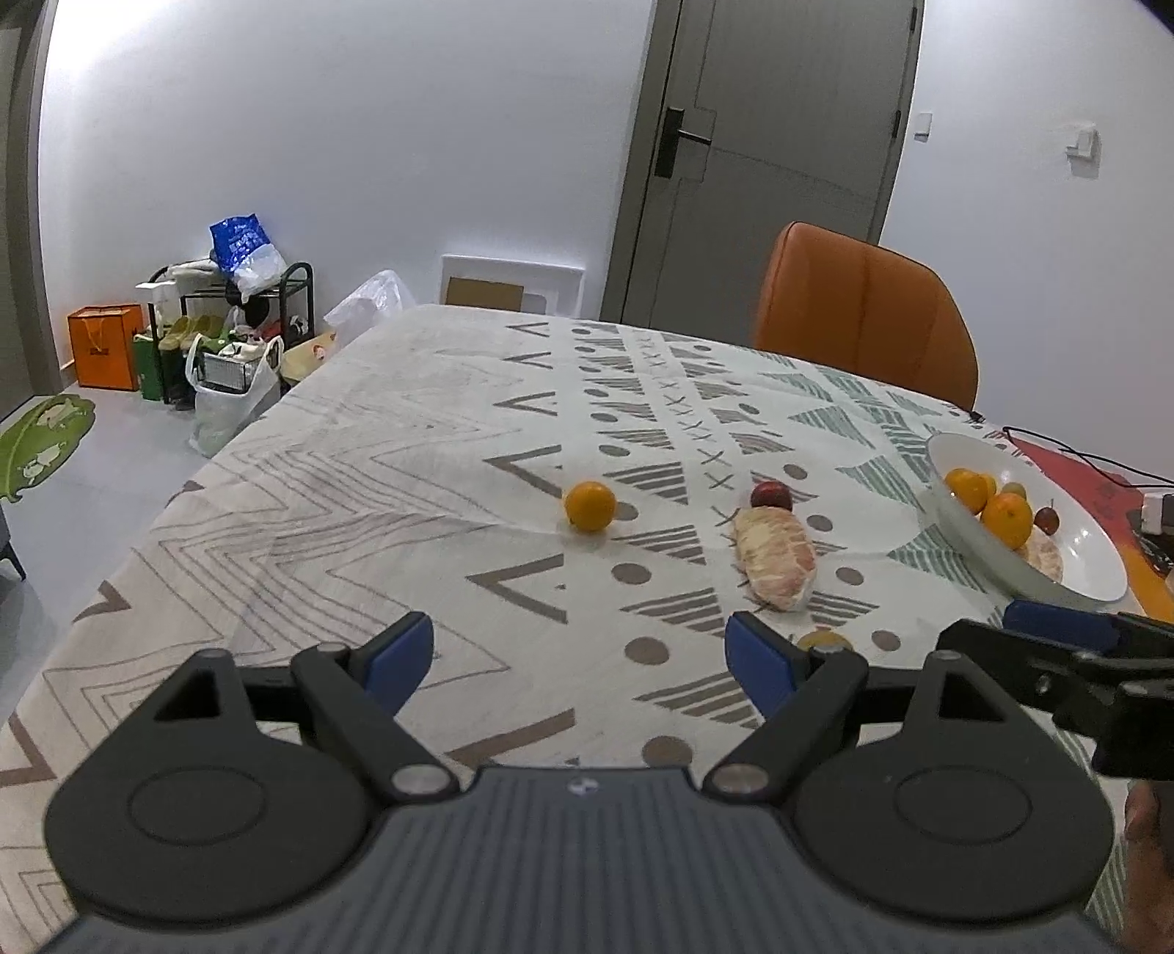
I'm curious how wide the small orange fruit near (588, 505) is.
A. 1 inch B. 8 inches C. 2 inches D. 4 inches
A.
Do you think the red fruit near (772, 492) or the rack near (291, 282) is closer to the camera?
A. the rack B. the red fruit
B.
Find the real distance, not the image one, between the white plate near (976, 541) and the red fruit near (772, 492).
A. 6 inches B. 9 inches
A.
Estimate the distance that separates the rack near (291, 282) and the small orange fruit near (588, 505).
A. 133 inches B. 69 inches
B.
